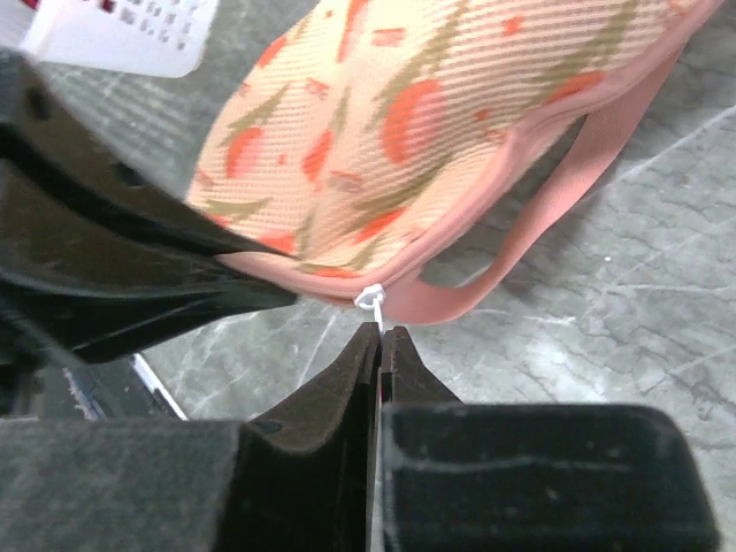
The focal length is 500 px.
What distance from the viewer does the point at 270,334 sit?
0.950 ft

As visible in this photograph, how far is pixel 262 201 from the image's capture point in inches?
9.01

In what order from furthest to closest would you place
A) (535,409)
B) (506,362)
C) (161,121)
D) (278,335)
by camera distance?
1. (161,121)
2. (278,335)
3. (506,362)
4. (535,409)

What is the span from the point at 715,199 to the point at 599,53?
7.4 centimetres

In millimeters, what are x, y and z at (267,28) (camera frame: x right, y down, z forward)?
(-61, -150, 304)

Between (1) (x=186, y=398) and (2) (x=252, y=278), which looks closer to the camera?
(2) (x=252, y=278)

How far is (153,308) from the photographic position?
0.579ft

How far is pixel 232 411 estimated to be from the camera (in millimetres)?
304

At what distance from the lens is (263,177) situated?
232mm

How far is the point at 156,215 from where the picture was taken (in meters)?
0.154

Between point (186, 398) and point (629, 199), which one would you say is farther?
point (186, 398)

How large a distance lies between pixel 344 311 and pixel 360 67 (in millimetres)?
120

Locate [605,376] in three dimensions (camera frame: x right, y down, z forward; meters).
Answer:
(0.095, 0.040, 0.192)

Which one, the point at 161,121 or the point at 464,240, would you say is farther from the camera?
the point at 161,121

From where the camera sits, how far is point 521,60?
15.7 cm

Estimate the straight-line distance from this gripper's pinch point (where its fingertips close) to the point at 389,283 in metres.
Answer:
0.023

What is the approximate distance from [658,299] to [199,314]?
17.5cm

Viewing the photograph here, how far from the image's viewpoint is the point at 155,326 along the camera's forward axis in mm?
187

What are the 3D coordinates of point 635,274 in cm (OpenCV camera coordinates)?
(10.5, -0.1, 18.8)

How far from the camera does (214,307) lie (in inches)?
7.61

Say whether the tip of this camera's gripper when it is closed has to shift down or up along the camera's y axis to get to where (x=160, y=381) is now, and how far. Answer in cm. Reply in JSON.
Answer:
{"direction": "down", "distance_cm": 5.2}

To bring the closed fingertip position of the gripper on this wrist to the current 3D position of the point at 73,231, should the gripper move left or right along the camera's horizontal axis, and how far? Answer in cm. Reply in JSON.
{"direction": "left", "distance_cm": 7.7}

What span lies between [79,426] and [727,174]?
0.211 metres

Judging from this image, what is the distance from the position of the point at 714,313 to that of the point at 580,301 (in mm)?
48

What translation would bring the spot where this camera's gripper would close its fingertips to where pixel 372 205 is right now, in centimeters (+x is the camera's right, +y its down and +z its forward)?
(-0.4, -4.5, 4.0)

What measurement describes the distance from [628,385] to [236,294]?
0.154 m

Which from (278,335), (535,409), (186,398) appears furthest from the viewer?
(186,398)
